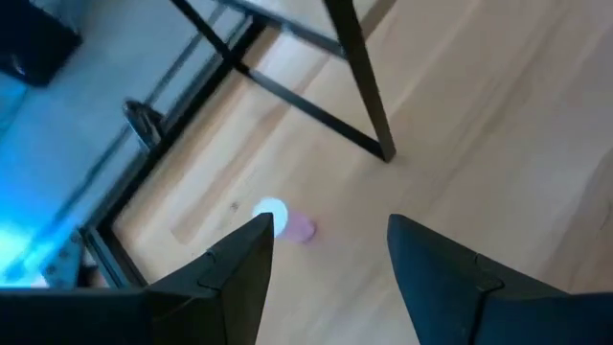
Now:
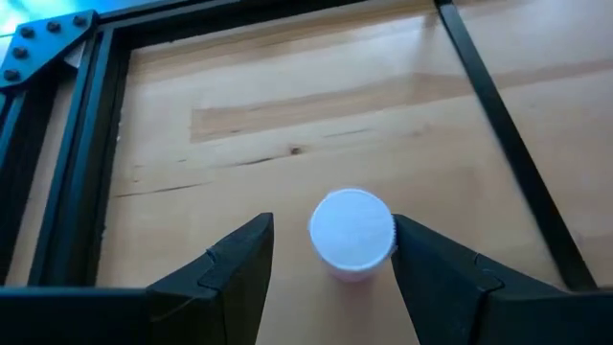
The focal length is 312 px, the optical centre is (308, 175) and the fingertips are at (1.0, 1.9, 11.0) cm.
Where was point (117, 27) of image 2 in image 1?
[96, 224]
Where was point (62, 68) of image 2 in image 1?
[87, 271]
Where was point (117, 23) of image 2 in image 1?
[95, 223]
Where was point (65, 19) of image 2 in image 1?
[66, 244]
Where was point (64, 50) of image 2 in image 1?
[79, 261]
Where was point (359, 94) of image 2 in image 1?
[243, 152]
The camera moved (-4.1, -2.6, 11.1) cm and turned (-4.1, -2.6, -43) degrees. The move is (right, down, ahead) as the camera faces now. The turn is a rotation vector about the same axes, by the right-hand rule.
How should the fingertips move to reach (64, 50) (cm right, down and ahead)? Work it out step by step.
Same point in image 1: (79, 261)
Lens distortion: small
Without the rotation = (79, 261) rotated by (4.1, 2.6, 43) degrees = (109, 69)
Shift in x = 109 - 64 = 45 px
Pixels from centre = 109 - 308 = -199 px
Depth = (focal length · move right - pixels from centre · move ahead) / shift = (312 · (-4.1) - (-199) · 11.1) / 45 = (-1279.2 - (-2208.9)) / 45 = 929.7 / 45 = 20.7 cm
Right of the camera ≈ -16.5 cm
Down from the camera ≈ -8.4 cm
From the fingertips = (right, down, depth) - fingertips = (-16.5, -8.4, 20.7) - (1.0, 1.9, 11.0) = (-17.5, -10.3, 9.7) cm
Between the fingers? no
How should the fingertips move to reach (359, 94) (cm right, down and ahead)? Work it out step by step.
Same point in image 1: (243, 152)
Lens distortion: small
Without the rotation = (243, 152) rotated by (4.1, 2.6, 43) degrees = (297, 98)
Shift in x = 297 - 359 = -62 px
Pixels from centre = 297 - 308 = -11 px
Depth = (focal length · move right - pixels from centre · move ahead) / shift = (312 · (-4.1) - (-11) · 11.1) / (-62) = (-1279.2 - (-122.1)) / (-62) = -1157.1 / (-62) = 18.7 cm
Right of the camera = (x - centre x) · depth / focal length = (359 - 308) · 18.7 / 312 = 3.1 cm
Down from the camera = (y - centre y) · depth / focal length = (94 - 175) · 18.7 / 312 = -4.9 cm
From the fingertips = (right, down, depth) - fingertips = (3.1, -4.9, 18.7) - (1.0, 1.9, 11.0) = (2.1, -6.8, 7.7) cm
Between the fingers? no
